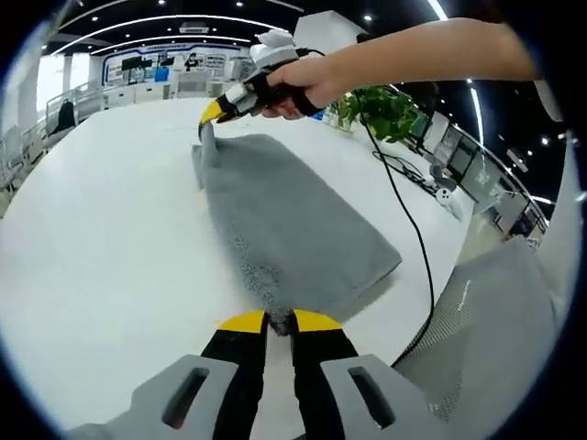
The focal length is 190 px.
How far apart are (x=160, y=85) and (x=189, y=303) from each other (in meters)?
2.729

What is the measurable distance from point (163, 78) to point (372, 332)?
3.571 m

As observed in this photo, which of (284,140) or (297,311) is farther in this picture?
(284,140)

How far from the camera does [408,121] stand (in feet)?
1.987

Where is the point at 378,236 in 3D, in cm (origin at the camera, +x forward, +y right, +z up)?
(21.7, 11.0, -1.5)

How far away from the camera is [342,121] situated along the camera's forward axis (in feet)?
2.313

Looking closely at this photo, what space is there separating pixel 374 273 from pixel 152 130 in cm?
55.5

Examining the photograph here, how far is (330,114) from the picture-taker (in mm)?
821

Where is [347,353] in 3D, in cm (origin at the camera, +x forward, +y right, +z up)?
(6.3, 2.4, -5.2)

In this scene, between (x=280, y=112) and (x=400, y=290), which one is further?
(x=280, y=112)

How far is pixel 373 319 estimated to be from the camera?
16.4 cm

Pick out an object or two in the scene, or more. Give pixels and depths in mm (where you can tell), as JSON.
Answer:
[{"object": "potted plant", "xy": [381, 110], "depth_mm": 610}, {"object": "grey towel", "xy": [280, 215]}, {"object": "mesh chair", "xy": [477, 330]}, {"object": "white table", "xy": [101, 237]}, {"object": "black cable", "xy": [411, 220]}]

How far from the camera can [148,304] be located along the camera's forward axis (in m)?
0.118

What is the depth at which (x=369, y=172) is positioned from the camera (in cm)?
47.4

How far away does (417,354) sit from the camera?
0.455 feet

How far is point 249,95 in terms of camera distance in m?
0.246

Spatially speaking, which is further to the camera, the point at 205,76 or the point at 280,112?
the point at 205,76
